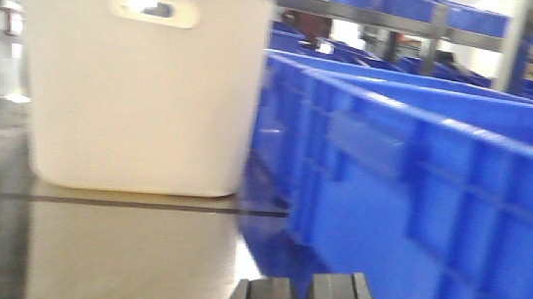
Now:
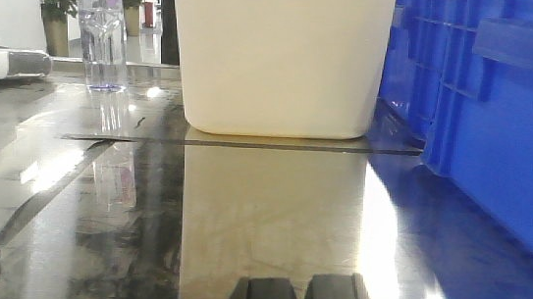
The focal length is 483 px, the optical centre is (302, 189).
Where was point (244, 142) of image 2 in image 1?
[104, 199]
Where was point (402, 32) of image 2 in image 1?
[272, 94]
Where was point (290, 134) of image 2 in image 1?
[155, 191]
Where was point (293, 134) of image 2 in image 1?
[158, 191]
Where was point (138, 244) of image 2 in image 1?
out of view
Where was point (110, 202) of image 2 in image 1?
out of view
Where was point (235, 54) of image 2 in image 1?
[97, 108]
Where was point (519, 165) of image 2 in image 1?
[366, 246]
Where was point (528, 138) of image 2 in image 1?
[373, 223]
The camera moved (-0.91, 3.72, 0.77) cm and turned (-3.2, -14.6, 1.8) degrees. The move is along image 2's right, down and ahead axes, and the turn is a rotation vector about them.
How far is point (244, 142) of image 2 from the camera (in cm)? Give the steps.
Same point in image 1: (104, 199)
Lens distortion: small
Corrected for the turn = (104, 199) rotated by (3.2, 14.6, -1.8) degrees = (237, 176)
Disparity in y = 176 − 142 = 34 px
Pixels from centre = 176 − 189 = -13 px
Depth = (focal length × move down − pixels from centre × move ahead) ÷ disparity = (483 × 3.72 − (-13) × 0.77) ÷ 34 = (1796.76 − (-10.01)) ÷ 34 = 1806.77 ÷ 34 = 53.1 cm
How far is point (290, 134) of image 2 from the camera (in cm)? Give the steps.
Same point in image 1: (155, 191)
Lens distortion: small
Corrected for the turn = (155, 191) rotated by (3.2, 14.6, -1.8) degrees = (282, 167)
Disparity in y = 167 − 134 = 33 px
Pixels from centre = 167 − 189 = -22 px
Depth = (focal length × move down − pixels from centre × move ahead) ÷ disparity = (483 × 3.72 − (-22) × 0.77) ÷ 33 = (1796.76 − (-16.94)) ÷ 33 = 1813.7 ÷ 33 = 55.0 cm
